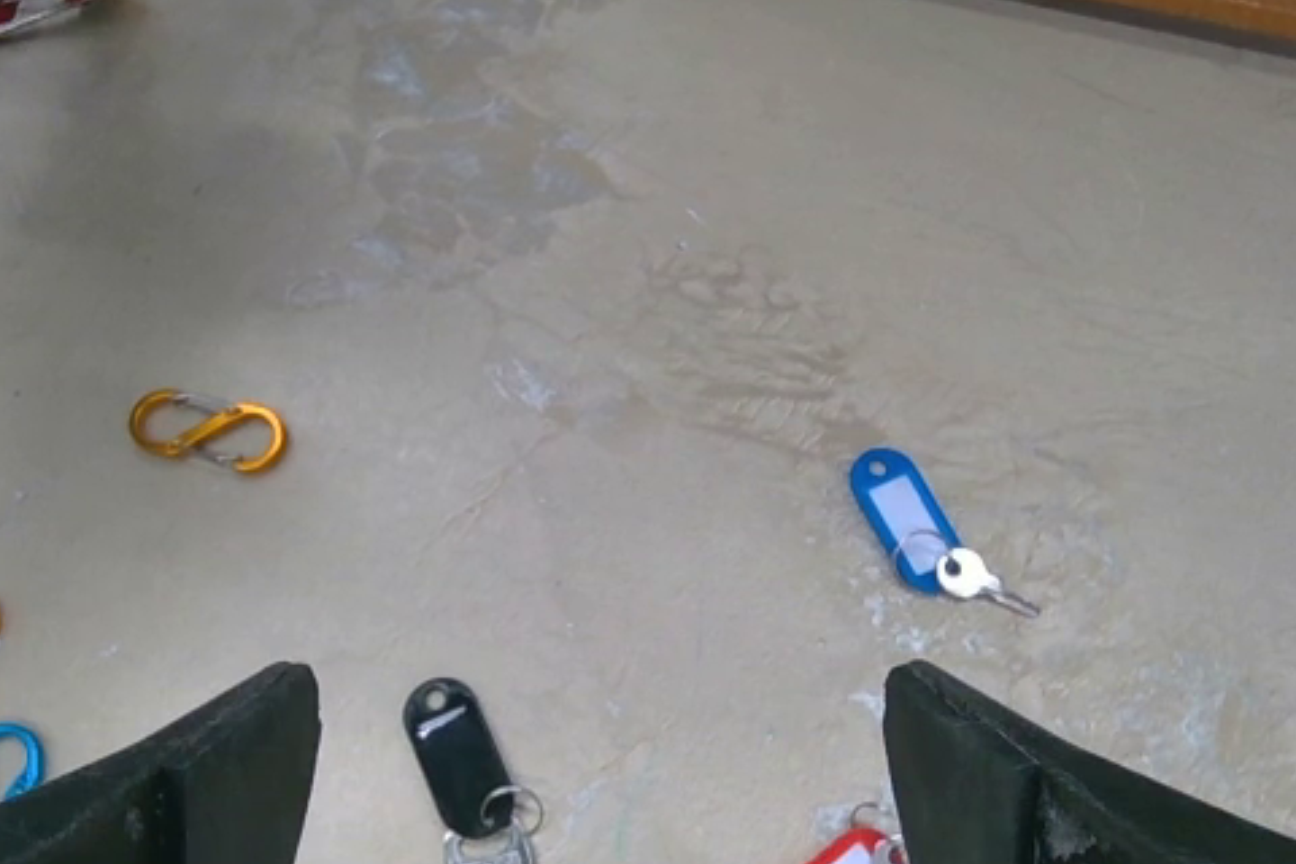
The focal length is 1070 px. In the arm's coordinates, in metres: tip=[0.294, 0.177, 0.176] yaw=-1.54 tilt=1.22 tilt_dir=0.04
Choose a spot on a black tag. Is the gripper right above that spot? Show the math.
Black tag: at (446, 743)
Spot straight below the gripper: (632, 811)
Error right in the image: about -0.053 m
Error up in the image: about 0.019 m
Image right, in the arm's axes = (cos(yaw), sin(yaw)) = (cos(-1.54), sin(-1.54)) = (0.031, -1.000)
Image up, in the arm's axes = (-sin(yaw), cos(yaw)) = (1.000, 0.031)
Move = error right * image right + error up * image up = -0.053 * (0.031, -1.000) + 0.019 * (1.000, 0.031) = (0.017, 0.054) m
Goal = tip + move = (0.294, 0.177) + (0.017, 0.054) = (0.311, 0.231) m
Length of the move = sqrt(0.017^2 + 0.054^2) = 0.057 m
Lined up (within 0.02 m)? 0.057 >= 0.02, so no
